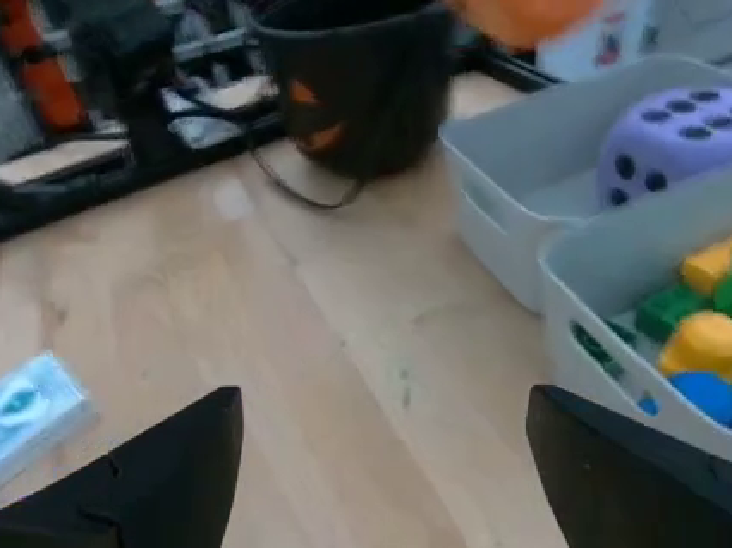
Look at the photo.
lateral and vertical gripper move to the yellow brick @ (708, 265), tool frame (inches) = right by 7.9 / down by 1.1
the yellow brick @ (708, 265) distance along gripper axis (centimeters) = 20.2
